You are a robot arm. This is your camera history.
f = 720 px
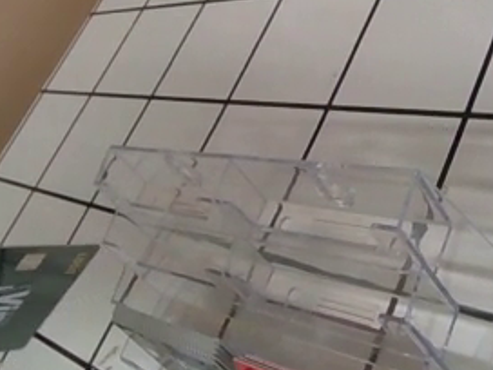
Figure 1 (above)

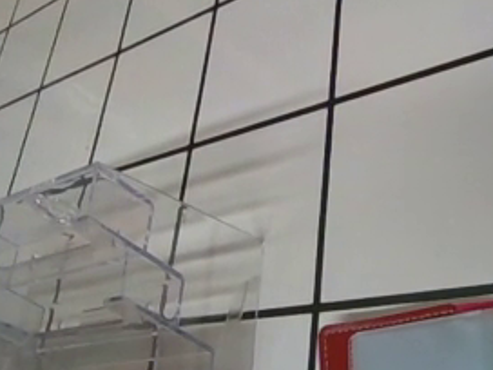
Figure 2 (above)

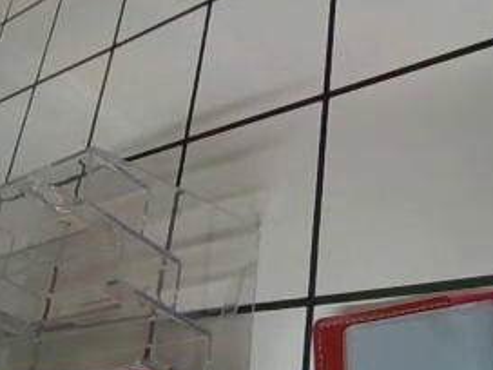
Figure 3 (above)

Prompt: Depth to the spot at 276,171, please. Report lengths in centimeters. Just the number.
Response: 35.0

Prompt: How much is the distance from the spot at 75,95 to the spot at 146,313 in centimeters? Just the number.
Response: 20.9

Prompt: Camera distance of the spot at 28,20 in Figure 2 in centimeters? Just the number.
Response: 66.0

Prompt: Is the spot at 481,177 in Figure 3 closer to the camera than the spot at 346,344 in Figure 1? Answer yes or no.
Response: yes

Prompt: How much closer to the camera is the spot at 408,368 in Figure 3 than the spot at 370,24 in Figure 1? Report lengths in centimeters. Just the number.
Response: 20.3

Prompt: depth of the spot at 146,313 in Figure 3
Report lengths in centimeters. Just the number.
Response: 37.9

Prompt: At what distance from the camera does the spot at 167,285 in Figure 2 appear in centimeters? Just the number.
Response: 38.0

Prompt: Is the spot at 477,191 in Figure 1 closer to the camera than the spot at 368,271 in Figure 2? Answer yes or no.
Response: no

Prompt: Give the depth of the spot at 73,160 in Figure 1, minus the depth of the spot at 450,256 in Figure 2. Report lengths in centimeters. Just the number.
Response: 35.4

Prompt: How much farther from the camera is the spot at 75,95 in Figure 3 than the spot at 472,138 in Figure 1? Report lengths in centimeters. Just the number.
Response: 16.4

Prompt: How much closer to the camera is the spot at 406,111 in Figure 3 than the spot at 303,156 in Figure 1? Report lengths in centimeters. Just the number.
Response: 13.0

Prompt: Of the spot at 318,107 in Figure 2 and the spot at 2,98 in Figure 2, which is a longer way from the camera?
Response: spot at 2,98 in Figure 2

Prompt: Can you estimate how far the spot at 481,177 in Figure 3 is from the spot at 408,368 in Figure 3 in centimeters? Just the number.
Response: 7.6

